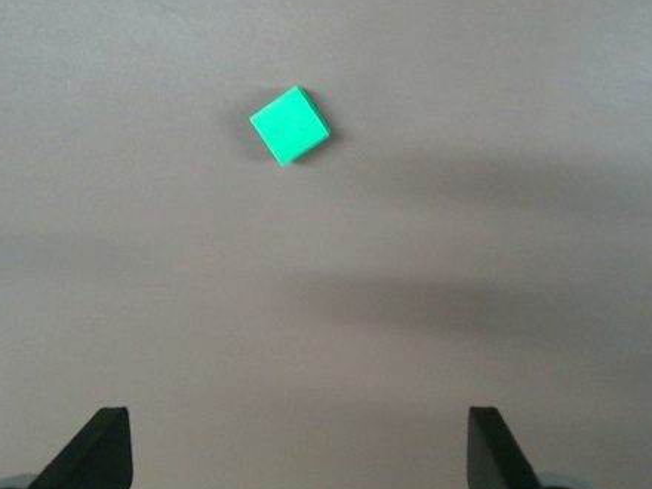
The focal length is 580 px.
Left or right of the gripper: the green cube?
Left.

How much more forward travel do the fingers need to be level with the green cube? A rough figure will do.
189 millimetres.

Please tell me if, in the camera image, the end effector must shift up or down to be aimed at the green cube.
Up.

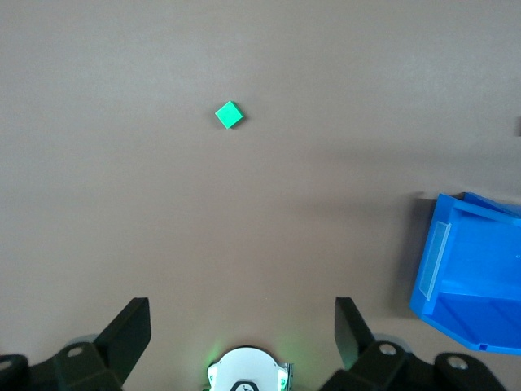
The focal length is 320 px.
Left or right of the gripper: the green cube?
Left.

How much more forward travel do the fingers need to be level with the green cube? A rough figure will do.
408 millimetres.

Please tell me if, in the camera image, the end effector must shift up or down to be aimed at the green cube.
Up.

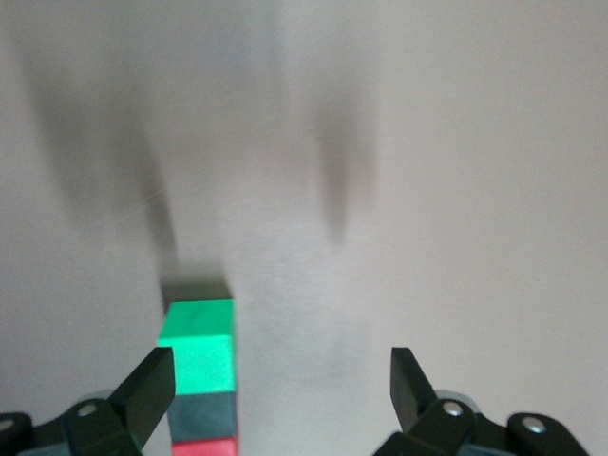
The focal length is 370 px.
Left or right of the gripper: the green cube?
Left.

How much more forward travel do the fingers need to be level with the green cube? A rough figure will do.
8 millimetres.

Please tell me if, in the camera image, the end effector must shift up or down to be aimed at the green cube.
Up.

